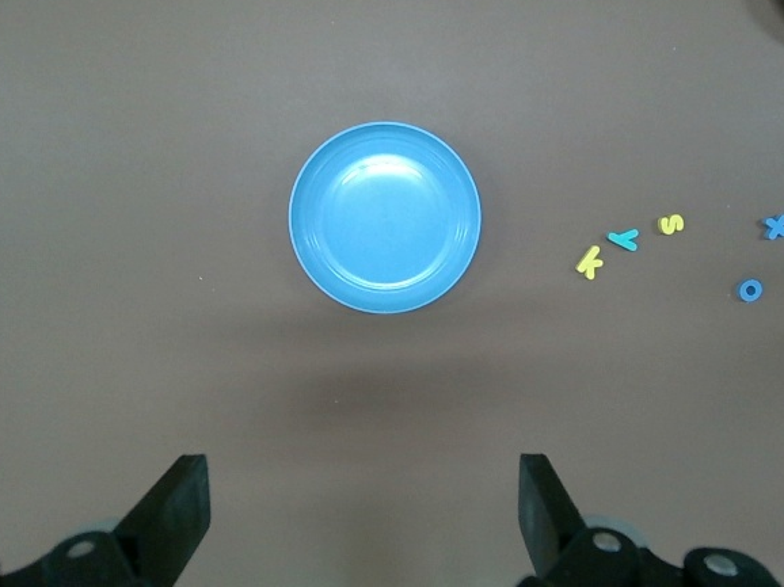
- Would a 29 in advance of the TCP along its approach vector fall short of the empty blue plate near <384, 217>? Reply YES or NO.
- NO
